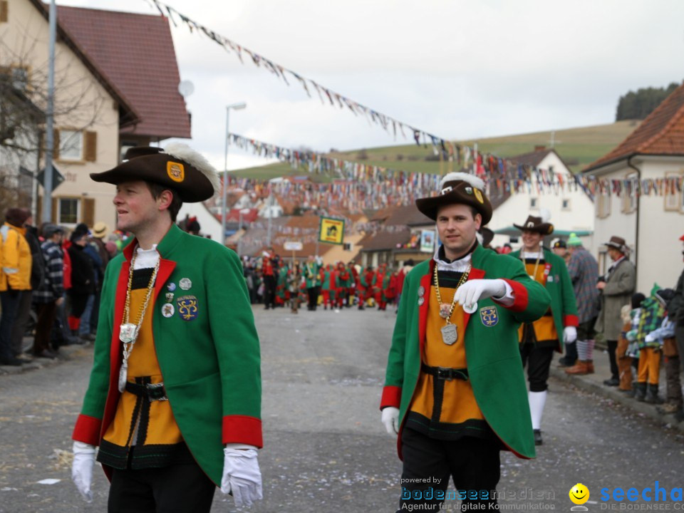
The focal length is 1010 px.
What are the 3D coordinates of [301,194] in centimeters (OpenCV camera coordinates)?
(-149, -228, 3745)

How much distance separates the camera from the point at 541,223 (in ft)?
29.0

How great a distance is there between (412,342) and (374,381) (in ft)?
27.7

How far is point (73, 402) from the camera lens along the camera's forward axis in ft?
33.7

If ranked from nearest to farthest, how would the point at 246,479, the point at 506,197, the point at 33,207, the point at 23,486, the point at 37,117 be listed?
the point at 246,479 < the point at 23,486 < the point at 37,117 < the point at 33,207 < the point at 506,197

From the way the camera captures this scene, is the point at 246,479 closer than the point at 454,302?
Yes

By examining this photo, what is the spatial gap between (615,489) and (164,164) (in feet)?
15.6

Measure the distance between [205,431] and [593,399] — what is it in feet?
31.3

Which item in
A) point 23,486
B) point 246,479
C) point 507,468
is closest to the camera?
point 246,479

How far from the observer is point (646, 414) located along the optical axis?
10.9m

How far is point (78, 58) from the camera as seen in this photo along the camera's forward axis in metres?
36.2

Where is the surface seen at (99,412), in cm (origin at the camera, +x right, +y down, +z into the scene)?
(-91, 58, 380)

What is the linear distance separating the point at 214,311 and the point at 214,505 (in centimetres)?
315

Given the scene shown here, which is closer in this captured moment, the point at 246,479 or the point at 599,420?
the point at 246,479

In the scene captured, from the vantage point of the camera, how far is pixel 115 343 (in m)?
3.71

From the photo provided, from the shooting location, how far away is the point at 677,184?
25.9 m

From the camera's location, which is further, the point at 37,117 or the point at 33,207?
the point at 33,207

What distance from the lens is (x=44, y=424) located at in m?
8.95

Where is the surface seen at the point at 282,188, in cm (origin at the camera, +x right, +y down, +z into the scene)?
(-206, -235, 3505)

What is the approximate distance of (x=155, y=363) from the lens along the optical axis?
364cm

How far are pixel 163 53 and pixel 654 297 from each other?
37.4 metres

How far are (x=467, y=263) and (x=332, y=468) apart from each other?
10.4 ft

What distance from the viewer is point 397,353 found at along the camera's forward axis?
487 cm
